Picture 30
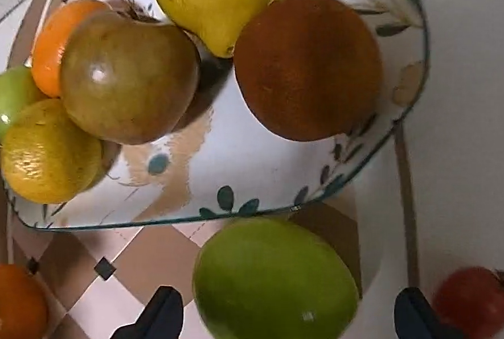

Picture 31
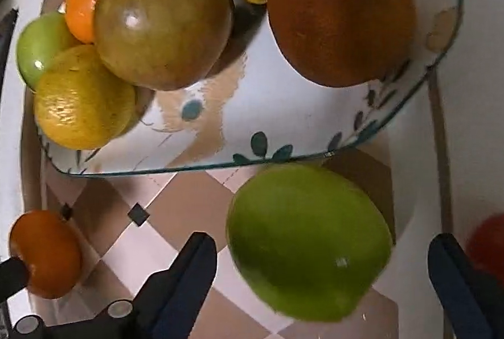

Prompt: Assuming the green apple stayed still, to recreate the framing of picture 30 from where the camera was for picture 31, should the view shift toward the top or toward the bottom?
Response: toward the top

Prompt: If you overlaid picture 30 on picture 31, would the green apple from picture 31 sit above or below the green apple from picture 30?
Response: above

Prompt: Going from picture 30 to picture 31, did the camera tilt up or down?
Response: down

